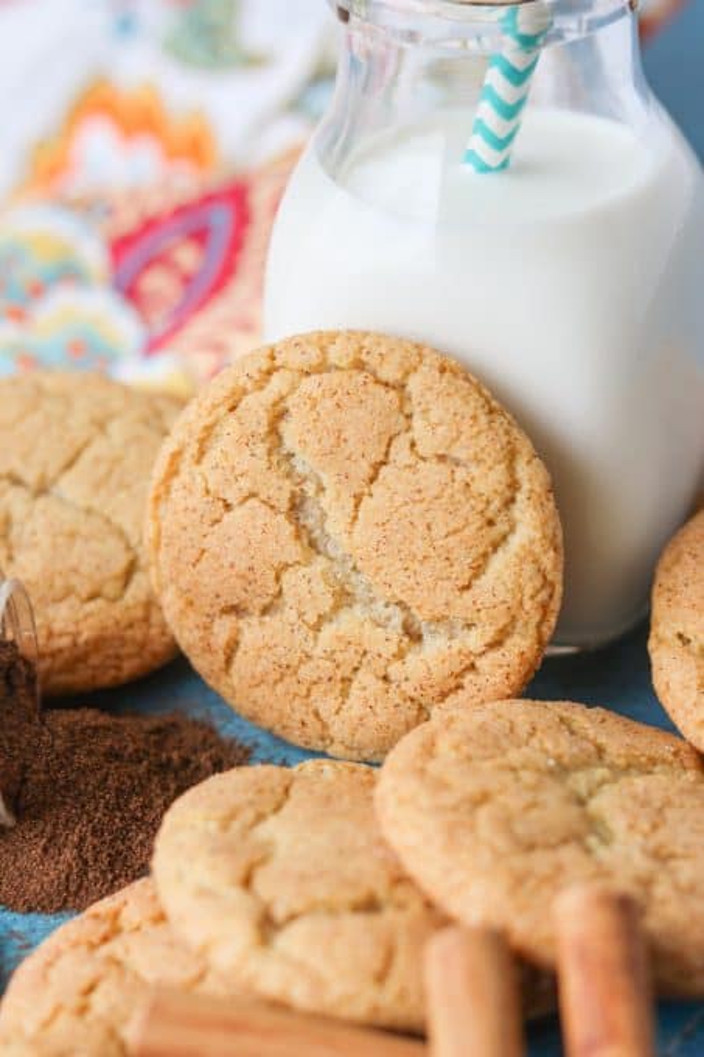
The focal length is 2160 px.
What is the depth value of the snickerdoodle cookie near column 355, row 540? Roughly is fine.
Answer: About 15 inches
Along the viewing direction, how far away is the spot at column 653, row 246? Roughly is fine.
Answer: About 14 inches
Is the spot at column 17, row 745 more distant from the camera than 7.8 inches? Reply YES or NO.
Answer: YES
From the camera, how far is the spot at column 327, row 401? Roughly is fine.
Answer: About 15 inches
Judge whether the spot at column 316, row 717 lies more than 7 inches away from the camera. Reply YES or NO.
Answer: YES
